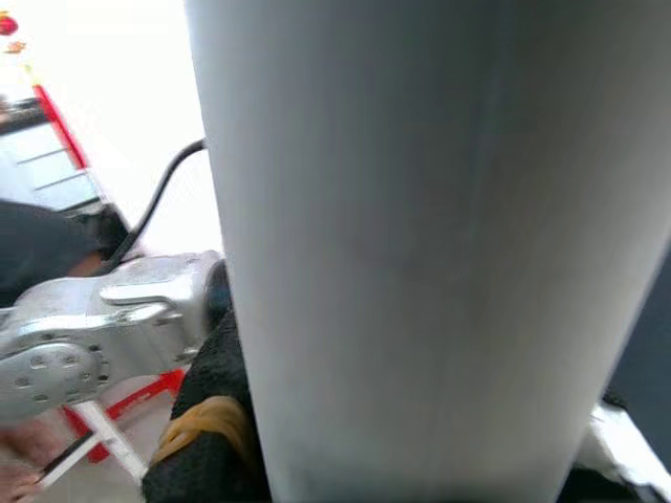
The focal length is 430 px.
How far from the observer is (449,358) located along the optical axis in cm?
5.0

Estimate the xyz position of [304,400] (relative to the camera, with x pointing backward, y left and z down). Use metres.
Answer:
(-0.057, 0.004, 0.021)

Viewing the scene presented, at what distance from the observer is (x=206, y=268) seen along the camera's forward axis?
21.5cm

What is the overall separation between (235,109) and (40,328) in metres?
0.201

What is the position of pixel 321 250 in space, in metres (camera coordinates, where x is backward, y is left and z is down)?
(-0.046, 0.002, 0.001)

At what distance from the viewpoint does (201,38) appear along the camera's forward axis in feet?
0.144

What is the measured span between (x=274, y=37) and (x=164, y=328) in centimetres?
18.9

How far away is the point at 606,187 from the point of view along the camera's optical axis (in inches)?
1.66

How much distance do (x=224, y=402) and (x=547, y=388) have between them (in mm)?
46

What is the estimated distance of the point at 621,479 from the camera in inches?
2.45

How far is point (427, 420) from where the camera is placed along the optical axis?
54 millimetres

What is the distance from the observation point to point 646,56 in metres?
0.039

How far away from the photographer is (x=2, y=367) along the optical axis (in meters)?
0.197

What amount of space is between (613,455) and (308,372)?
4.8 centimetres

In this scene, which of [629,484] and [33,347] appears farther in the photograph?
[33,347]

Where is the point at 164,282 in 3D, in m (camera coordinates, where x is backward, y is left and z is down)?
(-0.203, 0.083, 0.017)

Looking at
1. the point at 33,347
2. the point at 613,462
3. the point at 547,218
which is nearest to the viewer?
the point at 547,218

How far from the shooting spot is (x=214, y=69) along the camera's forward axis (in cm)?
4.4

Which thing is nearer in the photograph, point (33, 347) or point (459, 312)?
point (459, 312)

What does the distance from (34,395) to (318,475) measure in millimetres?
209

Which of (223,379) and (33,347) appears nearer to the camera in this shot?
(223,379)

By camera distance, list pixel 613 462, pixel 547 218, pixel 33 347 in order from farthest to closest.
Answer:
1. pixel 33 347
2. pixel 613 462
3. pixel 547 218

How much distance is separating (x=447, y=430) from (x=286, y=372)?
0.87 inches
